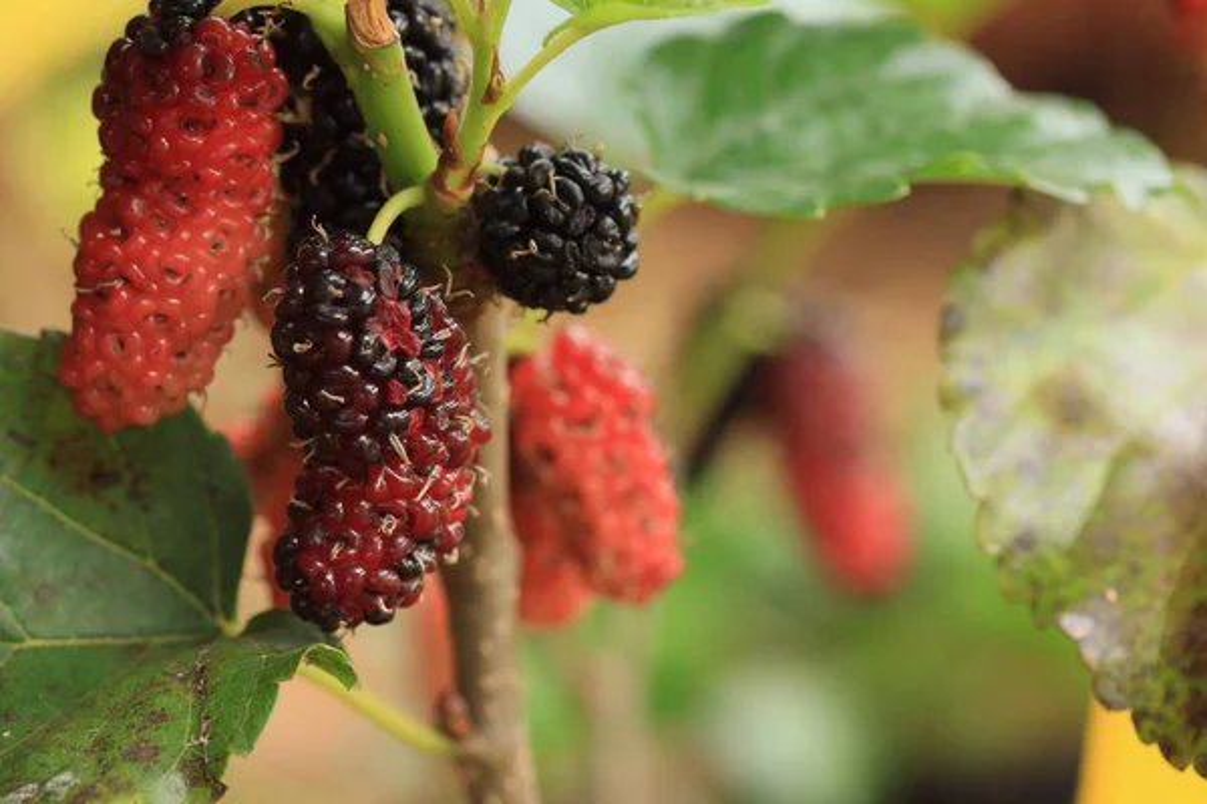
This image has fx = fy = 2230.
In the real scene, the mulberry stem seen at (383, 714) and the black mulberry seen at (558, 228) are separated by 4 centimeters, point to point.
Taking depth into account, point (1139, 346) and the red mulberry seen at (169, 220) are 9 centimeters apart.
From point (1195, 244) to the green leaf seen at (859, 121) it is 3 centimeters.
